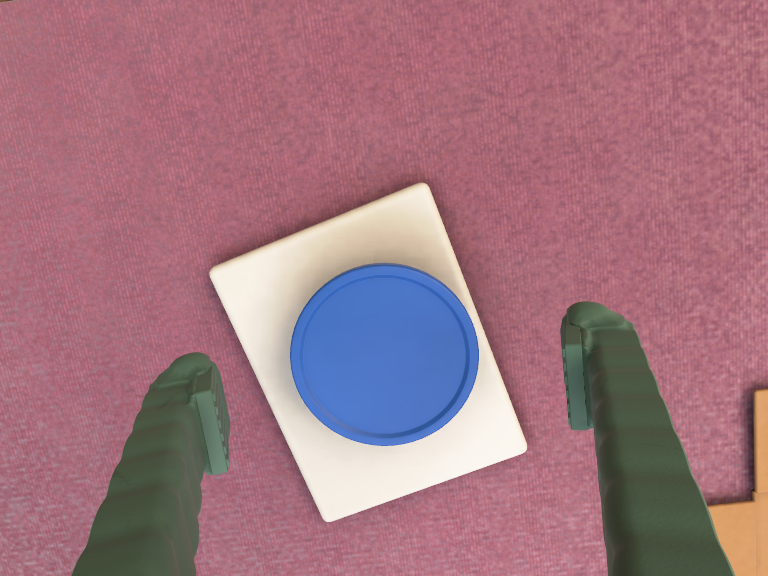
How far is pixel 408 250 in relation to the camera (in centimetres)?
31.2

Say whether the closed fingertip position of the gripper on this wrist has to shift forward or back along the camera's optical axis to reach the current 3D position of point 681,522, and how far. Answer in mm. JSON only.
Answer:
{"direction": "back", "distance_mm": 137}

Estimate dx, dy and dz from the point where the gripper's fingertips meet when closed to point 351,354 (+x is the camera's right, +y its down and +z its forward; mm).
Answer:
(-21, -1, 56)

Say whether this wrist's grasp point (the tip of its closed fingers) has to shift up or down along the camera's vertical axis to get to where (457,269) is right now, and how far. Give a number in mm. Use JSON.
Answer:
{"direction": "up", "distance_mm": 47}

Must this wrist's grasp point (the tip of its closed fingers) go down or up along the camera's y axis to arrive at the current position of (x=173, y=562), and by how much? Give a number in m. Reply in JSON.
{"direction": "down", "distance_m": 0.020}

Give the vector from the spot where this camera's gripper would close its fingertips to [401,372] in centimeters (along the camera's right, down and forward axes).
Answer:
(0.6, 0.9, 5.7)

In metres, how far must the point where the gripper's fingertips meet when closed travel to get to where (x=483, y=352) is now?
0.11

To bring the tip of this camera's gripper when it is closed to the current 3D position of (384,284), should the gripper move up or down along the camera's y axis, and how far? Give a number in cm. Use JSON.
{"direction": "up", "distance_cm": 3.8}

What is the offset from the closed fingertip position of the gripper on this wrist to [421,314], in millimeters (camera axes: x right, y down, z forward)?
(16, -22, 51)

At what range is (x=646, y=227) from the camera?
32.1cm

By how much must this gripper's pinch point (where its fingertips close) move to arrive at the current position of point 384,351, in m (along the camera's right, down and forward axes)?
(-0.003, -0.002, 0.055)

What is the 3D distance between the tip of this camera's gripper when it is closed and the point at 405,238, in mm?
103

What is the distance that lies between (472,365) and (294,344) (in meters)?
0.10

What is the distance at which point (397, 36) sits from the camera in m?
0.30

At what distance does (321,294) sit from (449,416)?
9.5 cm

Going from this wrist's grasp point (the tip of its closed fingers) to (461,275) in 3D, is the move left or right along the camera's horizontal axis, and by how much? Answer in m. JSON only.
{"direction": "right", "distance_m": 0.042}

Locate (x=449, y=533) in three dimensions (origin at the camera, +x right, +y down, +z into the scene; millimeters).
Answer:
(44, 164, 361)

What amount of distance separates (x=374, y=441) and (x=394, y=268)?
3.78 inches

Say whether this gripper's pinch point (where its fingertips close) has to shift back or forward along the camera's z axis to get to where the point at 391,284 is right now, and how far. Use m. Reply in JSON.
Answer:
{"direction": "forward", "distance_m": 0.049}

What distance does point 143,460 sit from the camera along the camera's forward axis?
147 millimetres
